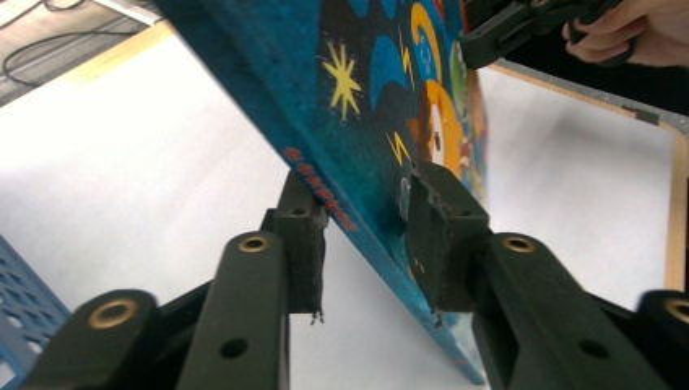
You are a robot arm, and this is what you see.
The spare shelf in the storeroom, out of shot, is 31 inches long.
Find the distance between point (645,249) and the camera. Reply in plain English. The camera's distance to point (645,249) comes out to 252mm.
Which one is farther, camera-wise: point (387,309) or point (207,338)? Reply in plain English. From the camera's viewpoint, the farther of point (387,309) and point (207,338) is point (387,309).
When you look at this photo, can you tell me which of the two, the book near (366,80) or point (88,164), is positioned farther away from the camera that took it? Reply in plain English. When the book near (366,80) and point (88,164) are compared by camera distance, the farther is point (88,164).
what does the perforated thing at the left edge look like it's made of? It looks like it's made of plastic.
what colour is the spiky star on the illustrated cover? The star is yellow.
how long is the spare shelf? 31 inches
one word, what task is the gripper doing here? Grasping
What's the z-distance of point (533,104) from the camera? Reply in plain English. The photo places point (533,104) at a depth of 340mm.
